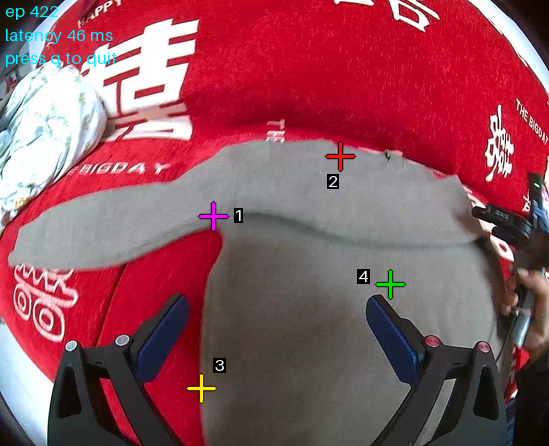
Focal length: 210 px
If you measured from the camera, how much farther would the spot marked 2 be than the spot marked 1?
about 113 millimetres
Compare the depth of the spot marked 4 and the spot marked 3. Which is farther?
the spot marked 4
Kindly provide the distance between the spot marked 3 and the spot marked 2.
about 347 millimetres
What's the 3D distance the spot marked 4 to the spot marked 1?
about 183 millimetres
